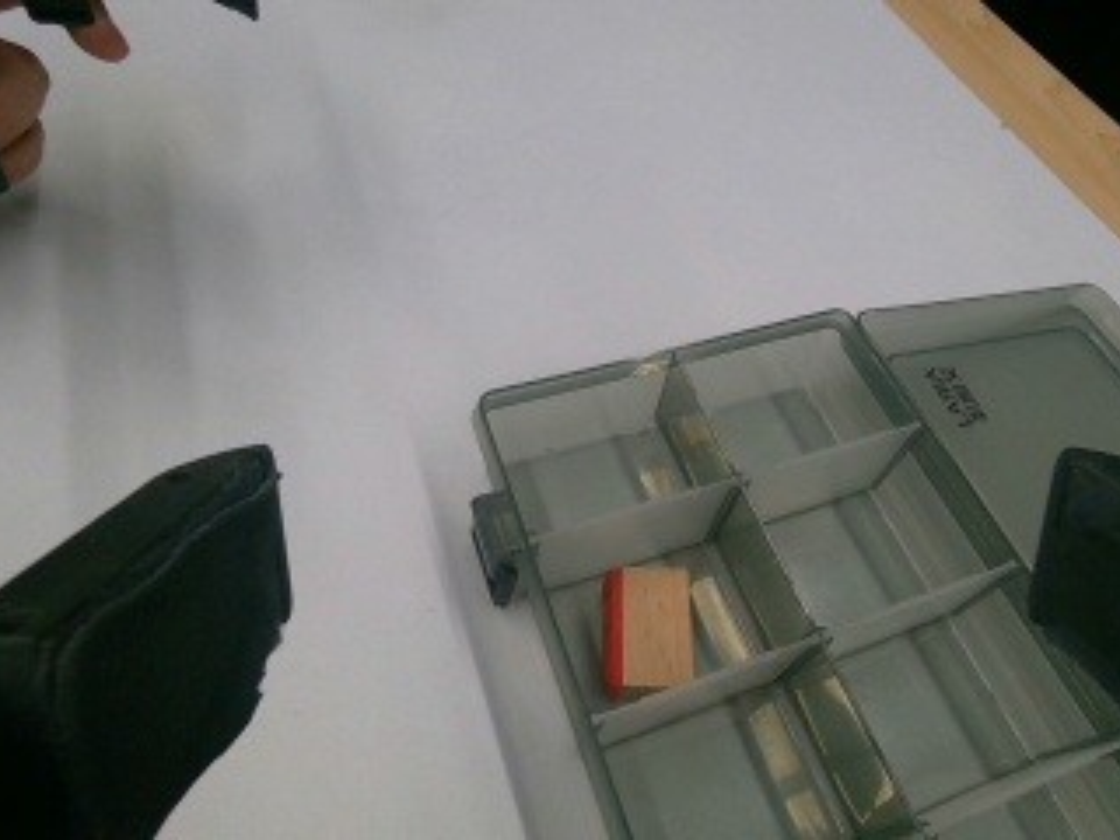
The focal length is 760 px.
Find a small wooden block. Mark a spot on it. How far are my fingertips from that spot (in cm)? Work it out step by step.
Where the fingertips would meet: pixel (650, 464), depth ≈ 11.2 cm
Small wooden block: pixel (645, 593), depth ≈ 22.2 cm
Ahead = object depth − fingertip depth = 22.2 − 11.2 = 11.0 cm
Right of the fingertips ≈ 0.7 cm
Down from the fingertips ≈ 4.4 cm
Distance = √(ahead² + right² + down²) = √(11.0² + 0.7² + 4.4²) = 11.9 cm
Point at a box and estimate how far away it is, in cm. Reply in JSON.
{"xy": [810, 456], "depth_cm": 22.3}
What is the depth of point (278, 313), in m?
0.287
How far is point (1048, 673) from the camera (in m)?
0.229
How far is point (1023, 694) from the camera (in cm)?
23.0
